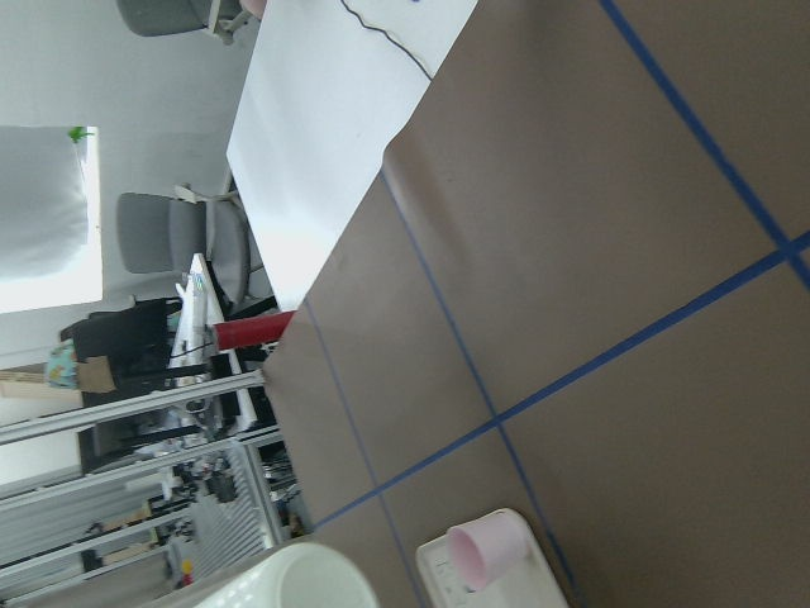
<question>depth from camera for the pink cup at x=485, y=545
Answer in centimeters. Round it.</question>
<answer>About 67 centimeters</answer>
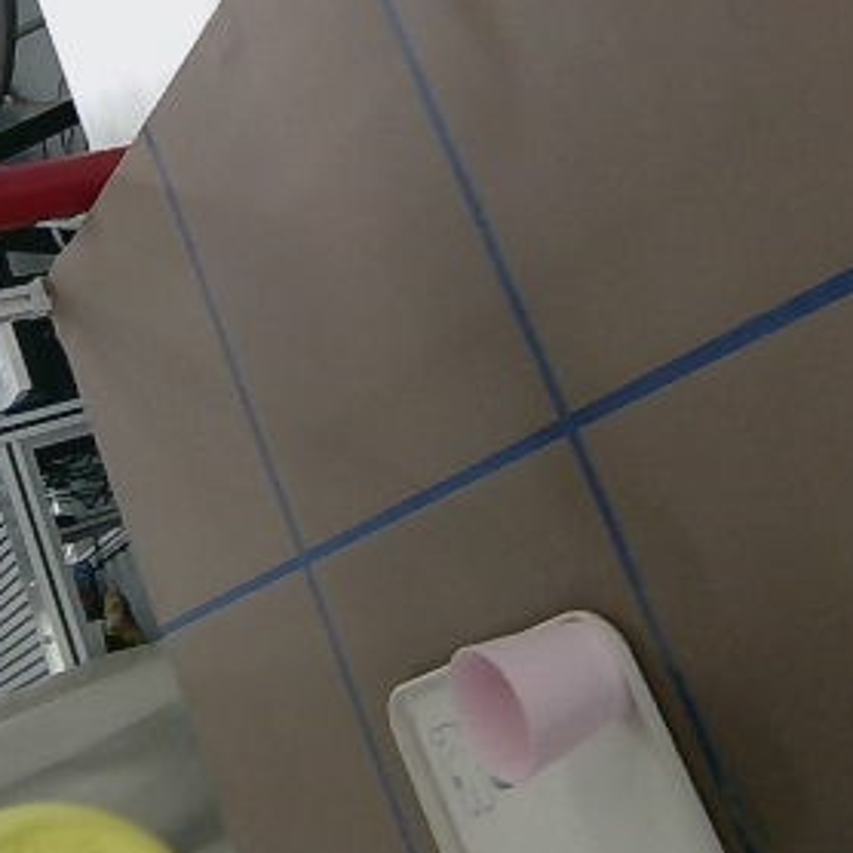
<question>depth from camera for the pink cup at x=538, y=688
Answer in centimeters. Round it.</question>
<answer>About 76 centimeters</answer>
